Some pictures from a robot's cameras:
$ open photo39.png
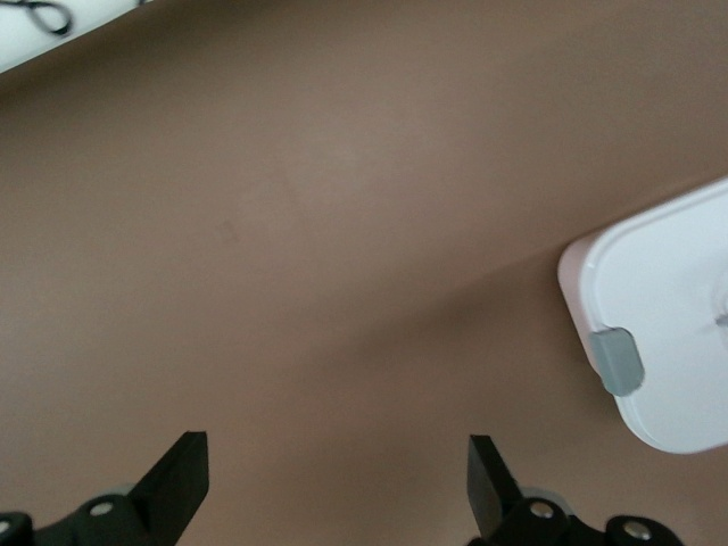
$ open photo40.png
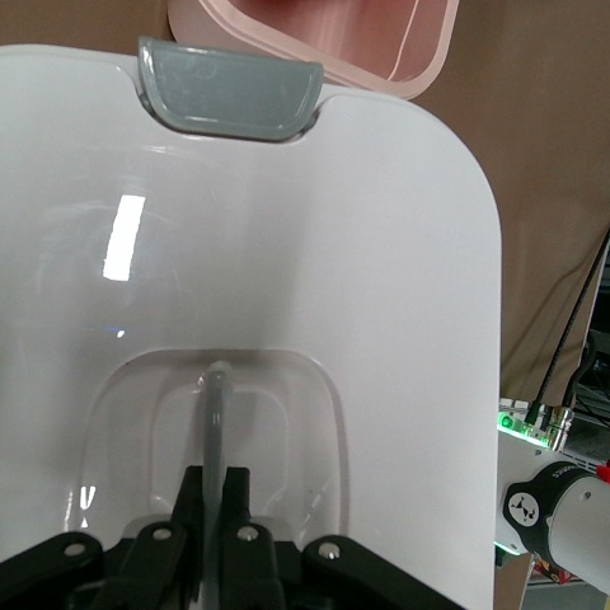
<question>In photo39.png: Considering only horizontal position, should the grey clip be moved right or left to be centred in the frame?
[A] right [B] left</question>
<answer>B</answer>
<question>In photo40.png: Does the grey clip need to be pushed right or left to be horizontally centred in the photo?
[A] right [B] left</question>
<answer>A</answer>
